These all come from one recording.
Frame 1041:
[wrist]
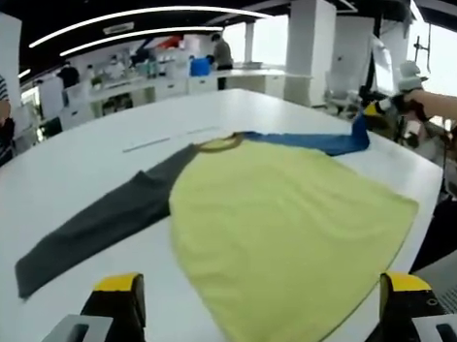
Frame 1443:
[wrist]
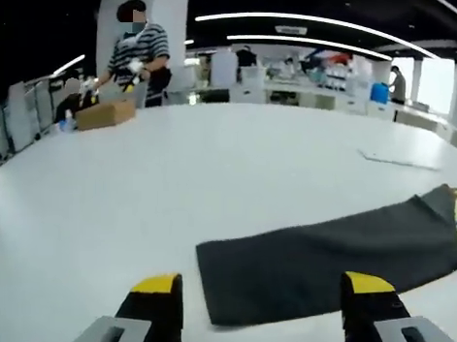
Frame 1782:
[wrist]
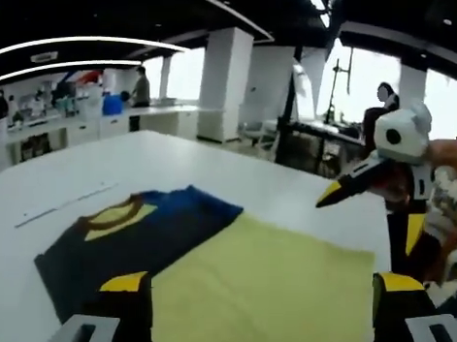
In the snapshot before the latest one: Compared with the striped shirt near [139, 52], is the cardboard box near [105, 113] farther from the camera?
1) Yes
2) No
2)
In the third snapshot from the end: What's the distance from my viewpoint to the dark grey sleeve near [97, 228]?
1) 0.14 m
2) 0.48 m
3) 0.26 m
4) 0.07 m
3)
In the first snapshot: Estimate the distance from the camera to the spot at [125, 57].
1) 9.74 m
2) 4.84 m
2)
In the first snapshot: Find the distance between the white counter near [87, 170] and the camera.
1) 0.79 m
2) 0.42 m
2)
